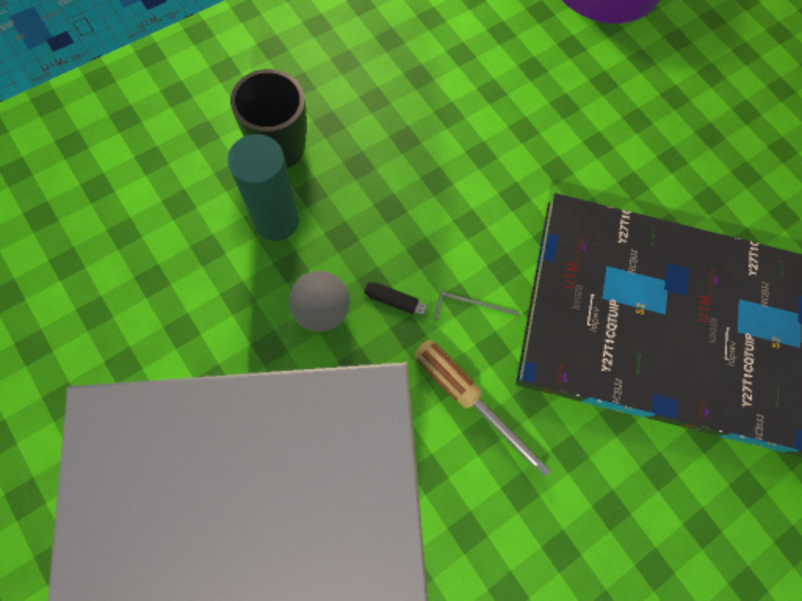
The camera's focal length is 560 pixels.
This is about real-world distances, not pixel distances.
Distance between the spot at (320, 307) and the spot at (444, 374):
9.7 centimetres
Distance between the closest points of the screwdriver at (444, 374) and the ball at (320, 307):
5.5 centimetres
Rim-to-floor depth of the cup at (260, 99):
5.8 centimetres
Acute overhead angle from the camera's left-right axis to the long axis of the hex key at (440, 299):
15°
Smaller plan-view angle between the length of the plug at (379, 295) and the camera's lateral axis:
21°
